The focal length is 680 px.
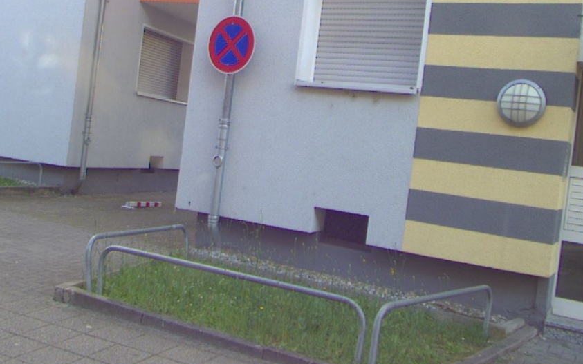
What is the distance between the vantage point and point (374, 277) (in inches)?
265

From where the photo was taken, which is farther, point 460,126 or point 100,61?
point 100,61

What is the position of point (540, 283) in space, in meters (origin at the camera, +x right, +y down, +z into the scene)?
(2.12, 0.83, 6.09)

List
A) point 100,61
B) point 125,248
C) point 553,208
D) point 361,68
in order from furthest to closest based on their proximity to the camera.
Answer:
point 100,61 > point 125,248 > point 361,68 > point 553,208

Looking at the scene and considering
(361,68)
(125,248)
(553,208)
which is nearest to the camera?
(553,208)

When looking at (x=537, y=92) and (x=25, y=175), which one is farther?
(x=25, y=175)

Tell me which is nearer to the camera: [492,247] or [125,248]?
[492,247]

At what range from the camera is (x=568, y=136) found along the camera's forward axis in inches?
231

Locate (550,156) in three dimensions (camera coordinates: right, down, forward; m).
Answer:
(2.14, -0.21, 5.89)

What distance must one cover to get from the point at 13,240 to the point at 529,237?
5331mm

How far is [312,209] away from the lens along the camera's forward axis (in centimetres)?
683

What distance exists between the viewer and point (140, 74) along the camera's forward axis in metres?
13.8

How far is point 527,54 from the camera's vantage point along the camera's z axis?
6.02 metres

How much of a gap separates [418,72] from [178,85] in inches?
373

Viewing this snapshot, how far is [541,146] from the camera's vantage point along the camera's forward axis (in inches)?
234

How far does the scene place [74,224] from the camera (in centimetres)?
904

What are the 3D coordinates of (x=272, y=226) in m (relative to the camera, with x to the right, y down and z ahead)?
(-0.20, 0.43, 7.00)

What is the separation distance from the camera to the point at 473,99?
6.16m

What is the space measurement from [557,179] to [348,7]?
261cm

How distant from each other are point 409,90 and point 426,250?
1.41m

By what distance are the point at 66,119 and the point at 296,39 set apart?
613 centimetres

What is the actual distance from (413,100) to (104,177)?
8100 millimetres

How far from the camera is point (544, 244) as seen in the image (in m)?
5.93
